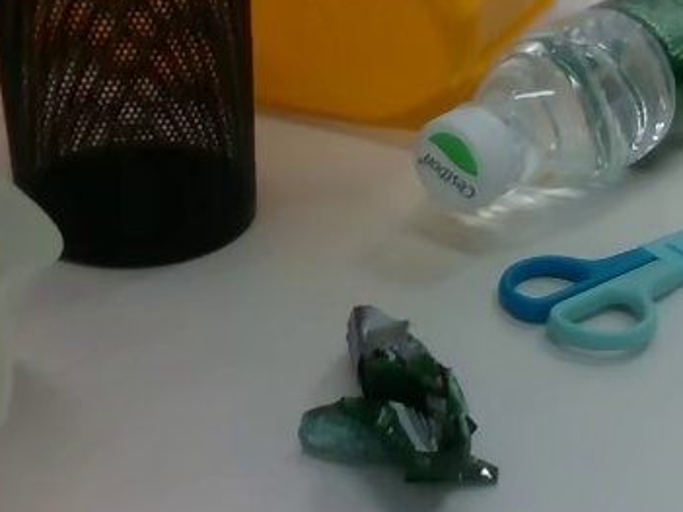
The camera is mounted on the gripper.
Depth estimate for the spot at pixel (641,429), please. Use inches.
The spot at pixel (641,429) sits about 12.2 inches away.

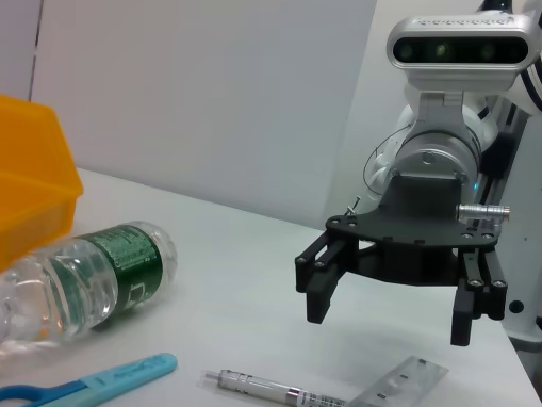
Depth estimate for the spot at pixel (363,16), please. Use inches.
The spot at pixel (363,16) sits about 31.1 inches away.

